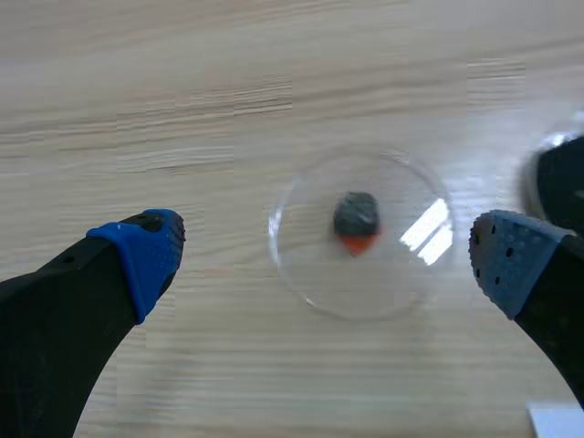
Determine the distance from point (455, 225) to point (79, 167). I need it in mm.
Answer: about 236 mm
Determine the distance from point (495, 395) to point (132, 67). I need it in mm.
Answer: about 301 mm
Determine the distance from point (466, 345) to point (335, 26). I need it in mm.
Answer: about 213 mm
